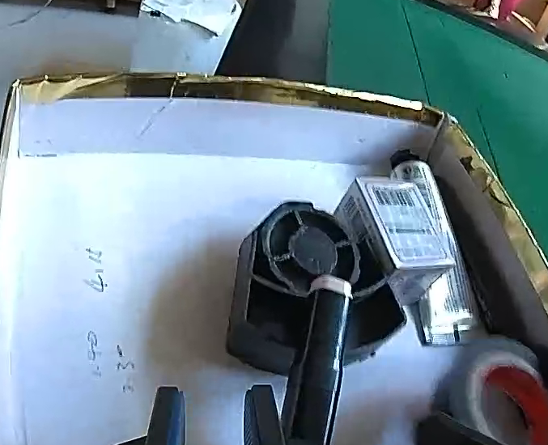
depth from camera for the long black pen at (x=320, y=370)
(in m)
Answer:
0.134 m
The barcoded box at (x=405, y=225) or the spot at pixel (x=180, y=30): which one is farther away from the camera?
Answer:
the spot at pixel (x=180, y=30)
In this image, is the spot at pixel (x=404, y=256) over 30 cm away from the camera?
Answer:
no
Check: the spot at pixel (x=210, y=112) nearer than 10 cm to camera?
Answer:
no
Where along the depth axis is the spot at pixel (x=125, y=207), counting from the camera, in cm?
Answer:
19.0 cm
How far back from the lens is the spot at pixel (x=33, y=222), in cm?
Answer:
16.6 cm
